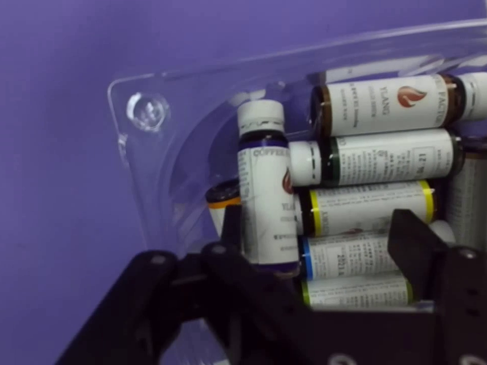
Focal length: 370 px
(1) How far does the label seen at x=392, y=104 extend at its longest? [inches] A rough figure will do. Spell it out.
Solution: two inches
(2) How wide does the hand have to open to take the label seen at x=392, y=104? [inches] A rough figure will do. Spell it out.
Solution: one inch
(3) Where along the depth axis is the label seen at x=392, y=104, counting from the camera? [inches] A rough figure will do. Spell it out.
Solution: six inches
